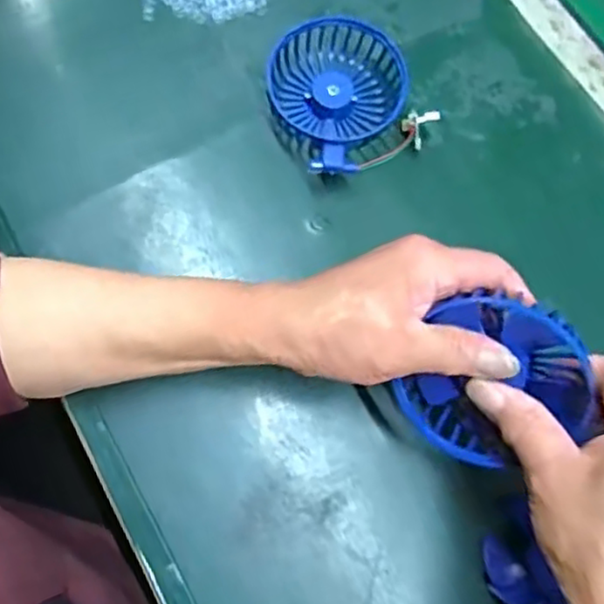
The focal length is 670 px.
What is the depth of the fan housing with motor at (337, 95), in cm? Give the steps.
Edge pixels: (337, 16), (337, 174)
Physical span ≈ 10.6 cm
Span in pixels = 174 − 16 = 158 px
Depth = focal length × physical span / span in pixels = 670 × 10.6 / 158 = 44.9 cm
